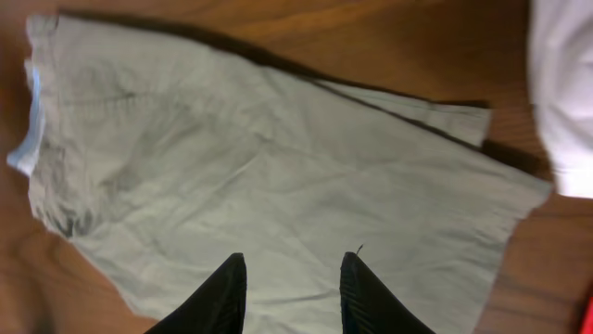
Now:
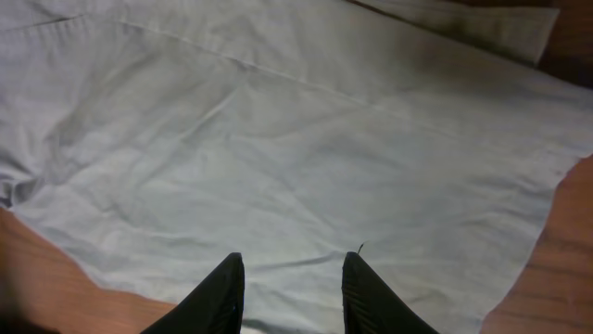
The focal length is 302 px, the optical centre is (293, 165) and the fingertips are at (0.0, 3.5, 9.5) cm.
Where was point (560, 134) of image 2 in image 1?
[501, 200]
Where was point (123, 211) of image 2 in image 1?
[161, 247]
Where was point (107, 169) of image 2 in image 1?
[153, 211]
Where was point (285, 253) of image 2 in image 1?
[291, 290]
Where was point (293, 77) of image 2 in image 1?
[300, 148]
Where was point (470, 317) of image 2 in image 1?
out of view
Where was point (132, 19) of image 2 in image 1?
[183, 99]
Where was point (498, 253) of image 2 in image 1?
[461, 295]
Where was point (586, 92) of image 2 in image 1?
[517, 170]
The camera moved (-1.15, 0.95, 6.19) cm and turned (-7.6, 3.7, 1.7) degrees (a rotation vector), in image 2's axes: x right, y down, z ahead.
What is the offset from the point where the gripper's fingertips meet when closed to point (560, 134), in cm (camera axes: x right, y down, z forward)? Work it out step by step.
Same point in image 1: (501, 200)
Lens distortion: small
Corrected for the turn = (501, 200) rotated by (7.6, -3.7, -1.7) degrees = (473, 154)
Disparity in x = 473 - 560 = -87 px
Pixels from centre = 473 - 293 = 180 px
Depth = (focal length * move right - pixels from centre * move ahead) / disparity = (302 * (-1.15) - 180 * 6.19) / (-87) = (-347.3 - 1114.2) / (-87) = -1461.5 / (-87) = 16.8 cm
Right of the camera = (x - centre x) * depth / focal length = (560 - 293) * 16.8 / 302 = 14.9 cm
Down from the camera = (y - centre y) * depth / focal length = (134 - 165) * 16.8 / 302 = -1.7 cm
From the fingertips = (right, down, depth) - fingertips = (14.9, -1.7, 16.8) - (0.0, 3.5, 9.5) = (14.9, -5.2, 7.3) cm
Between the fingers? no
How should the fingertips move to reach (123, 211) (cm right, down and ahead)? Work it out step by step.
Same point in image 1: (161, 247)
Lens distortion: small
Corrected for the turn = (161, 247) rotated by (7.6, -3.7, -1.7) degrees = (143, 211)
Disparity in x = 143 - 123 = 20 px
Pixels from centre = 143 - 293 = -150 px
Depth = (focal length * move right - pixels from centre * move ahead) / disparity = (302 * (-1.15) - (-150) * 6.19) / 20 = (-347.3 - (-928.5)) / 20 = 581.2 / 20 = 29.1 cm
Right of the camera ~ -16.6 cm
Down from the camera ~ 4.5 cm
From the fingertips = (right, down, depth) - fingertips = (-16.6, 4.5, 29.1) - (0.0, 3.5, 9.5) = (-16.6, 1.0, 19.6) cm
Between the fingers? no
